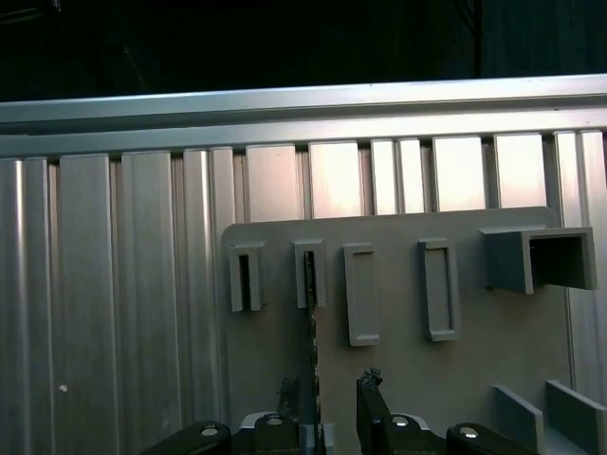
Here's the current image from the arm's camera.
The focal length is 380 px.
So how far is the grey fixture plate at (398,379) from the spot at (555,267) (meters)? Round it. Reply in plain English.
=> ~0.11 m
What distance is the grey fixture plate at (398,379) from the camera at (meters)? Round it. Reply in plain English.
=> Its depth is about 0.23 m.
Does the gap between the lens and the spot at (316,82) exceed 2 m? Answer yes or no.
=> no
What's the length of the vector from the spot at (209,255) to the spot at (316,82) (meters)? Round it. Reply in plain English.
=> Just about 0.93 m.
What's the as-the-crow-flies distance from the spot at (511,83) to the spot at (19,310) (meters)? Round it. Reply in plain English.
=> It's about 0.34 m.
